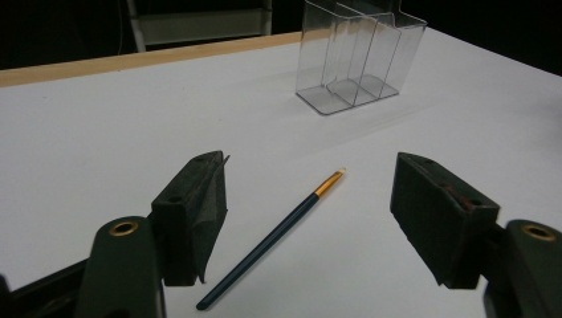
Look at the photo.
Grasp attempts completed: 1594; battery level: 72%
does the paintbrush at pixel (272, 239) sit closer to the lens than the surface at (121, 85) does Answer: Yes
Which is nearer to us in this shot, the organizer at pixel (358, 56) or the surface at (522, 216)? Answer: surface at (522, 216)
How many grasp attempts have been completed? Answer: 1594 grasp attempts have been completed.
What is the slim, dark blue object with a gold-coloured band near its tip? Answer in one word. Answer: Paintbrush
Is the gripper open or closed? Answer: It is open.
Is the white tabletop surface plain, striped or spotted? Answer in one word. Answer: Plain
